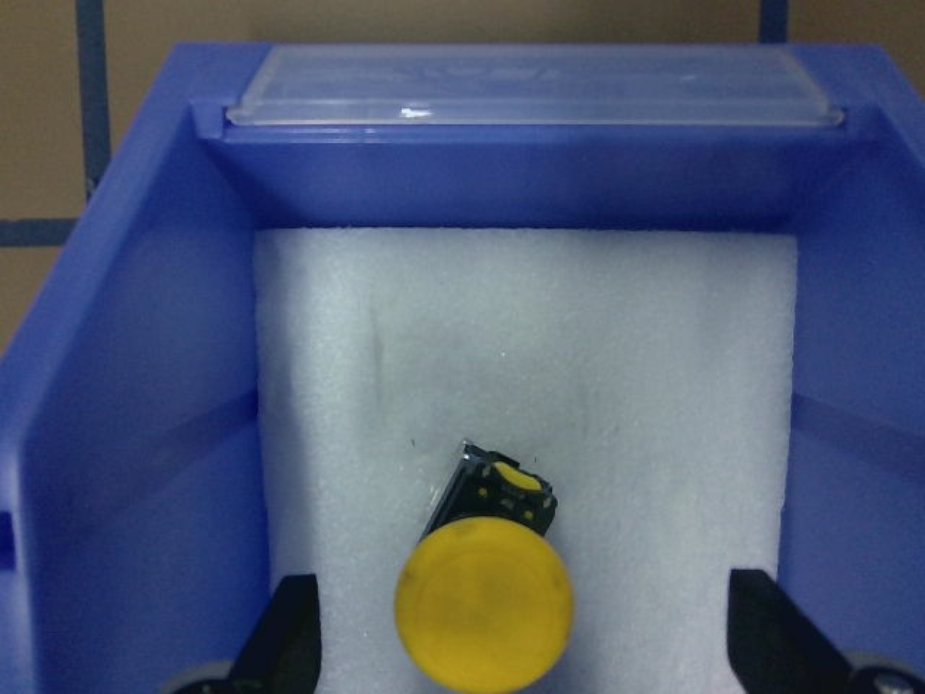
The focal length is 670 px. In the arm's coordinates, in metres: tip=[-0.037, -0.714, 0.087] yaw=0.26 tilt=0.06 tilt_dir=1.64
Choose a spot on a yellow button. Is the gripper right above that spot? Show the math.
Yellow button: pixel (483, 593)
Going straight down, the gripper lands at: (518, 589)
Gap right in the image ≈ -0.009 m
Gap up in the image ≈ 0.008 m
Image right, in the arm's axes = (cos(yaw), sin(yaw)) = (cos(0.26), sin(0.26)) = (0.966, 0.257)
Image up, in the arm's axes = (-sin(yaw), cos(yaw)) = (-0.257, 0.966)
Move = gap right * image right + gap up * image up = -0.009 * (0.966, 0.257) + 0.008 * (-0.257, 0.966) = (-0.011, 0.005) m
Goal = tip + move = (-0.037, -0.714) + (-0.011, 0.005) = (-0.048, -0.709) m
Distance to move = sqrt((-0.011)^2 + 0.005^2) = 0.012 m
Lined up (within 0.02 m)? 0.012 < 0.02, so yes
